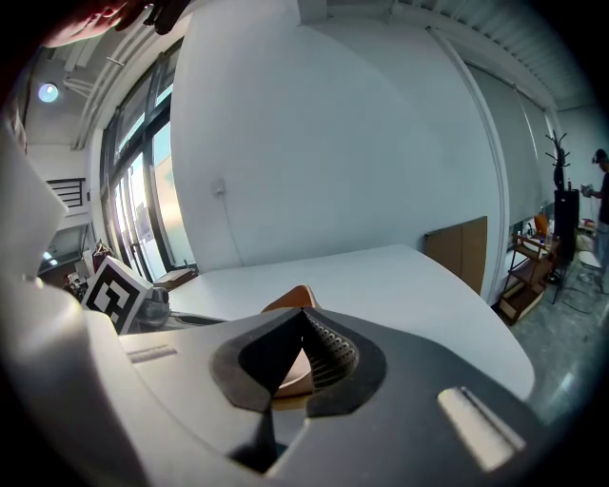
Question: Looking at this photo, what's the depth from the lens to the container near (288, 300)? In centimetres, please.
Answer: The camera is separated from the container near (288, 300) by 25.2 cm.

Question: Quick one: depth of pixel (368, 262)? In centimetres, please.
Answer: The distance from the camera to pixel (368, 262) is 48.2 cm.

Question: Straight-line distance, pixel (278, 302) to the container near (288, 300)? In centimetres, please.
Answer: A straight line from pixel (278, 302) to the container near (288, 300) would be 2.1 cm long.

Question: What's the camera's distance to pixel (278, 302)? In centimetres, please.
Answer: From the viewpoint of this photo, pixel (278, 302) is 25.1 cm away.

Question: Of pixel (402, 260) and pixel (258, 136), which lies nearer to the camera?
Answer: Between pixel (402, 260) and pixel (258, 136), the one closer to the camera is pixel (402, 260).

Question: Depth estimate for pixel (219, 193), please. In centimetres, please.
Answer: The camera sees pixel (219, 193) at a depth of 75.2 cm.

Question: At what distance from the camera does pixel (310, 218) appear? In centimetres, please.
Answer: Pixel (310, 218) lies at roughly 72.3 cm from the camera.

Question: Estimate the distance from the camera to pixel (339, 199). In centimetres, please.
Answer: Pixel (339, 199) sits 68.7 cm from the camera.

